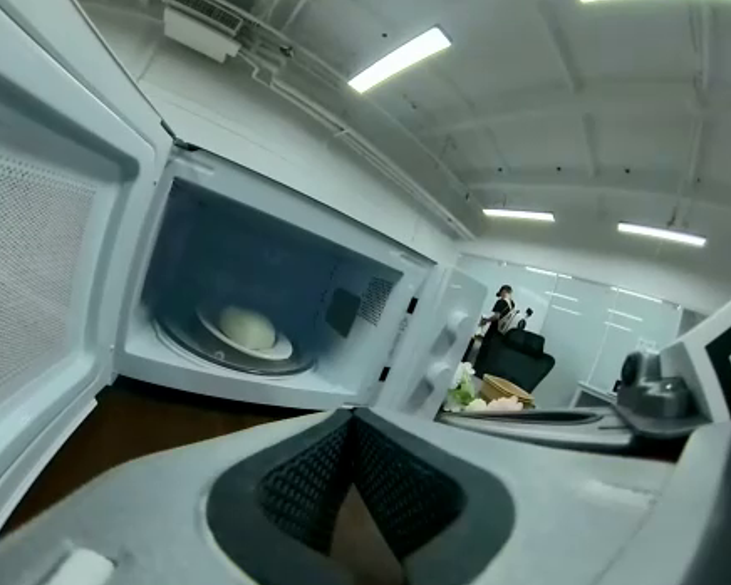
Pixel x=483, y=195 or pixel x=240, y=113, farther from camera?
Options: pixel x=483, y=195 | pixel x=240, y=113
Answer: pixel x=483, y=195
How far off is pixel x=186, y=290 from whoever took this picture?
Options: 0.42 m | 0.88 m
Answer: 0.42 m
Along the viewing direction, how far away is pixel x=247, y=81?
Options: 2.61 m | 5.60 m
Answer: 2.61 m
